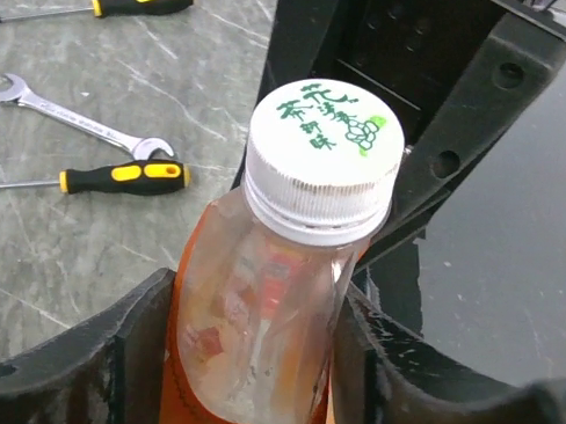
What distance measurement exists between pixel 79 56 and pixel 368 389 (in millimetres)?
474

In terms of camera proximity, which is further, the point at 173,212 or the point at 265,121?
the point at 173,212

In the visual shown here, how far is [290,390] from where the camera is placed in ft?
0.38

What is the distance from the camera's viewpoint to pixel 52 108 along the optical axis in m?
0.44

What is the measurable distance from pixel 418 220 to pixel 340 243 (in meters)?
0.13

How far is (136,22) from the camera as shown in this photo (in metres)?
0.51

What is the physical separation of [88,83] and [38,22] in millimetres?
86

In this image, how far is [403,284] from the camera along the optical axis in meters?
0.46

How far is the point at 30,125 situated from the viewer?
1.414 feet

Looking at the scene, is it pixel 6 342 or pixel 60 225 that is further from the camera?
pixel 60 225

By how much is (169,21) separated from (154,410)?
48.2 centimetres

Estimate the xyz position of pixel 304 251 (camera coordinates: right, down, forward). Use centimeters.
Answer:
(0.4, 0.8, 9.8)

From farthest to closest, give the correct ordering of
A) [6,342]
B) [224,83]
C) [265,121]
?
1. [224,83]
2. [6,342]
3. [265,121]

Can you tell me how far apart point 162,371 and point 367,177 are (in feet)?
0.25

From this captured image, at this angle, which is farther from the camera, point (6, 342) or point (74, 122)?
point (74, 122)

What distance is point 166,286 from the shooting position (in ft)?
0.42

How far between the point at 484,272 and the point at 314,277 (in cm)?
43.1

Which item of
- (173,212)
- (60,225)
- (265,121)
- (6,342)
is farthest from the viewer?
(173,212)

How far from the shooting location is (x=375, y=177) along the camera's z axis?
0.09 meters

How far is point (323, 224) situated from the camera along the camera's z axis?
0.300 feet

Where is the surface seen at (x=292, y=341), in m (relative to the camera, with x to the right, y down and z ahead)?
(0.002, 0.029, 0.113)

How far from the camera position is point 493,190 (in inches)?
21.26

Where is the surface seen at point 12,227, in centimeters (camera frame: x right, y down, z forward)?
(-21.4, 1.2, 38.9)
